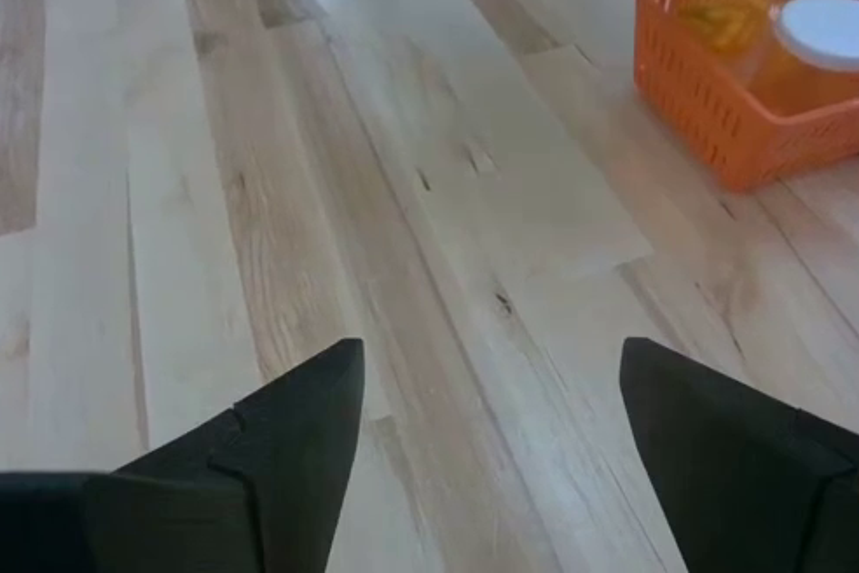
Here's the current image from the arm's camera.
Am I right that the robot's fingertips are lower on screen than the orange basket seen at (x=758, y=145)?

yes

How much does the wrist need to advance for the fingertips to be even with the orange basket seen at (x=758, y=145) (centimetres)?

~14.0 cm

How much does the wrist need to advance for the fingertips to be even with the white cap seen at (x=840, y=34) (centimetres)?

~15.5 cm

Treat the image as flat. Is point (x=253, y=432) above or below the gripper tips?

below

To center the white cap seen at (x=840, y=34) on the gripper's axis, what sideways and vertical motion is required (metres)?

right 0.154 m, up 0.063 m

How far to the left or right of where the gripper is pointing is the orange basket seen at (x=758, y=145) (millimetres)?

right 120 mm

